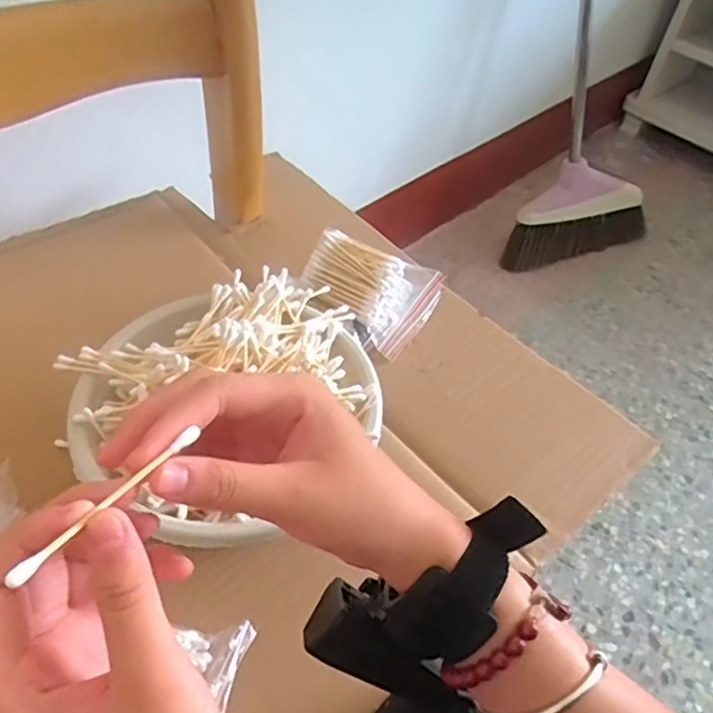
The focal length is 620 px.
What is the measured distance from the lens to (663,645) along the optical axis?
81.7 cm

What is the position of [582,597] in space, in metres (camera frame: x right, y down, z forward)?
(0.308, 0.328, 0.844)

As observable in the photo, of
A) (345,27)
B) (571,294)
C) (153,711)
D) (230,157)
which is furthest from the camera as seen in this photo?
(345,27)

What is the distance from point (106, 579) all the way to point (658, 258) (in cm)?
144.3

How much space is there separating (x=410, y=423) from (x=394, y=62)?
136.4 centimetres

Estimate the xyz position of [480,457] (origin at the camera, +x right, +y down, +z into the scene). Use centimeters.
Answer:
(9.2, 7.5, 46.0)

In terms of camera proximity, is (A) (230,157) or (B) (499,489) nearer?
(B) (499,489)

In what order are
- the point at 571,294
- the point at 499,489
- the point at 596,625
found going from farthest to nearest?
the point at 571,294
the point at 596,625
the point at 499,489

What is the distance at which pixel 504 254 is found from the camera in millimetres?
1311

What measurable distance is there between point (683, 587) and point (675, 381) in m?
0.41

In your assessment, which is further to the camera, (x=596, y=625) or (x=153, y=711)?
(x=596, y=625)

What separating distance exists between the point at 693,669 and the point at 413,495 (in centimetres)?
76.6

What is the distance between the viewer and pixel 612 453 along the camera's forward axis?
18.14 inches

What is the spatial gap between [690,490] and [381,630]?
87.5 centimetres

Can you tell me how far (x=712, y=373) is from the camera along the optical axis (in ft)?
3.81

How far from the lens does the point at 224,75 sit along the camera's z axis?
51.2 centimetres

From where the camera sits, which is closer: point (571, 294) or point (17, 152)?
point (17, 152)

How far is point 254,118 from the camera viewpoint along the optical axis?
53.9 cm

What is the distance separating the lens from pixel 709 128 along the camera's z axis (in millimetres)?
1619

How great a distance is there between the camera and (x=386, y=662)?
0.922ft

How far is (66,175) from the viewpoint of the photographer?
64.9 cm

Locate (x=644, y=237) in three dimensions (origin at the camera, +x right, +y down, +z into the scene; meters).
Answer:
(0.650, -0.268, 1.400)

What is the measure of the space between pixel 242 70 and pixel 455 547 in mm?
425
